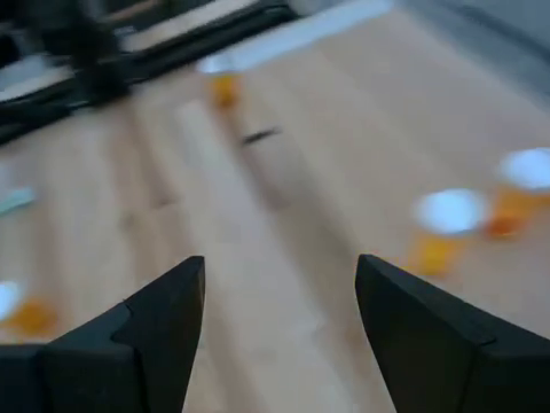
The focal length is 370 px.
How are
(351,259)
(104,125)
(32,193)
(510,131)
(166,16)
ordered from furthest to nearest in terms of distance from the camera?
(166,16), (104,125), (32,193), (351,259), (510,131)

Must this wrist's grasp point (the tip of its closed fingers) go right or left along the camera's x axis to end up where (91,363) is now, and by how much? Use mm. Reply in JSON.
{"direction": "left", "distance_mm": 24}

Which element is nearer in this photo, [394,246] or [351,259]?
[394,246]

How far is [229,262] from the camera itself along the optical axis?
1.414ft

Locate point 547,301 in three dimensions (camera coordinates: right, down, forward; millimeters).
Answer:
(159, 56, 227)

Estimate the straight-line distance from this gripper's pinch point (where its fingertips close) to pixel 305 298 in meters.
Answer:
0.299

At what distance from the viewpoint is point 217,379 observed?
1.179 feet

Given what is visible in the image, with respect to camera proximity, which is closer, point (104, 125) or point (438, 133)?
point (438, 133)

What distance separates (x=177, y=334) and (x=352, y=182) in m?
0.236

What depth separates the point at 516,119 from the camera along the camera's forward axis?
307mm

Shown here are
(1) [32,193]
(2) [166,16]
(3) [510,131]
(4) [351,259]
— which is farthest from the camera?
(2) [166,16]

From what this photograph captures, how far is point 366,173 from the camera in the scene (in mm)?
296

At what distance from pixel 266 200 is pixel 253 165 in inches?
2.47

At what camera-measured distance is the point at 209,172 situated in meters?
0.514

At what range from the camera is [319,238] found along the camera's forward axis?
1.432 ft

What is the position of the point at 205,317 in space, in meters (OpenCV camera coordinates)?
(-0.076, 0.120, 0.396)

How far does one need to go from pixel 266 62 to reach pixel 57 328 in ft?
1.252

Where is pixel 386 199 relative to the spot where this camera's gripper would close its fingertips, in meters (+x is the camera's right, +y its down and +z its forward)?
(0.080, -0.024, 0.171)

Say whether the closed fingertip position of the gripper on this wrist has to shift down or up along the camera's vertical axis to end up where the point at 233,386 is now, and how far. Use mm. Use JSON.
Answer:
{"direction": "down", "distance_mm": 155}

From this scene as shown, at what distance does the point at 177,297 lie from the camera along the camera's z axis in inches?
2.93

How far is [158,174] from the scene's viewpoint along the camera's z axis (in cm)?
52.4

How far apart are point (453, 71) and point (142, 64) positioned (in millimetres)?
531

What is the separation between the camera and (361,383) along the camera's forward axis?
0.345m

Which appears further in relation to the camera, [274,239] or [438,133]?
[274,239]

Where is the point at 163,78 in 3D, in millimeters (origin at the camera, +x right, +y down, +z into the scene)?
(-203, -232, 656)

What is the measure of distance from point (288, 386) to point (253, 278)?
0.385 ft

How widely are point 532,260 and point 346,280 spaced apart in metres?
0.188
